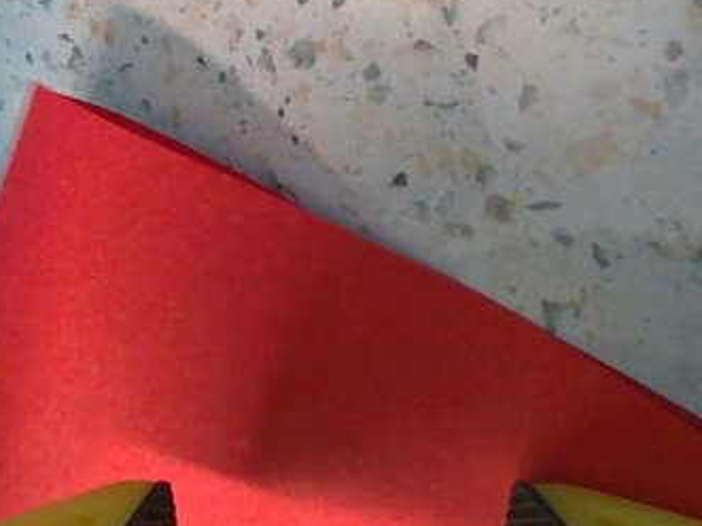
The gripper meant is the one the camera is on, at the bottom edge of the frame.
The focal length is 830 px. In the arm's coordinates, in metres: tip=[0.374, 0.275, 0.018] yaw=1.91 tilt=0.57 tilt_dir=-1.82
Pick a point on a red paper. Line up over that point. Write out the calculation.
Red paper: pixel (340, 410)
Spot straight below the gripper: (374, 494)
Offset right in the image ≈ -0.005 m
Offset up in the image ≈ 0.010 m
Image right, in the arm's axes = (cos(yaw), sin(yaw)) = (cos(1.91), sin(1.91)) = (-0.333, 0.943)
Image up, in the arm's axes = (-sin(yaw), cos(yaw)) = (-0.943, -0.333)
Move = offset right × image right + offset up × image up = -0.005 × (-0.333, 0.943) + 0.010 × (-0.943, -0.333) = (-0.008, -0.008) m
Target = tip + move = (0.374, 0.275) + (-0.008, -0.008) = (0.366, 0.267) m
Length of the move = √((-0.008)² + (-0.008)²) = 0.011 m
Lined up already (within 0.02 m)? 0.011 < 0.02, so yes
